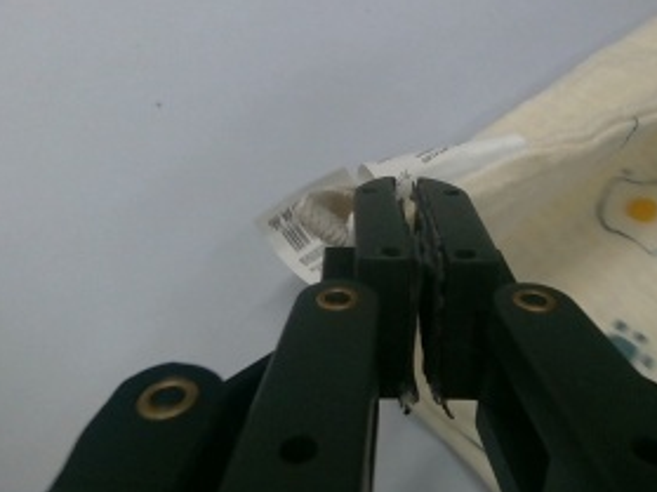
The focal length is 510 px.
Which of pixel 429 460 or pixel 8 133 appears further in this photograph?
pixel 8 133

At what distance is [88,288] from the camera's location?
0.572ft

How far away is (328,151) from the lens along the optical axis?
0.19 metres

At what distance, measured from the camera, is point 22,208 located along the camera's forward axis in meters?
0.19

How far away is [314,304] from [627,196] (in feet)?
0.40

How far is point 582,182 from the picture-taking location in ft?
0.50

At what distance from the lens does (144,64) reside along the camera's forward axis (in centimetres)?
21.7

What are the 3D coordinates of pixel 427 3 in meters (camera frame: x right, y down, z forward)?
(0.043, -0.104, 0.212)

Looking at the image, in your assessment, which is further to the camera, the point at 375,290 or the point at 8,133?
the point at 8,133

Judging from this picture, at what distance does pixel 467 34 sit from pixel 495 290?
0.16m

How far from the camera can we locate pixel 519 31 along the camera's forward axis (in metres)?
0.20

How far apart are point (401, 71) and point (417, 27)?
0.084ft

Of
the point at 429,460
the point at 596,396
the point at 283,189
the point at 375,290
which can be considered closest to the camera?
the point at 596,396

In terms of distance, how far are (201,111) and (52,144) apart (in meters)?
0.06

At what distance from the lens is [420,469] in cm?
13.7

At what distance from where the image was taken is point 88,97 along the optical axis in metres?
0.21

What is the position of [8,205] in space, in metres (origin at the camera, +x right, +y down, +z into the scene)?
(-0.115, -0.015, 0.193)

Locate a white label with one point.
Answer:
(302,222)
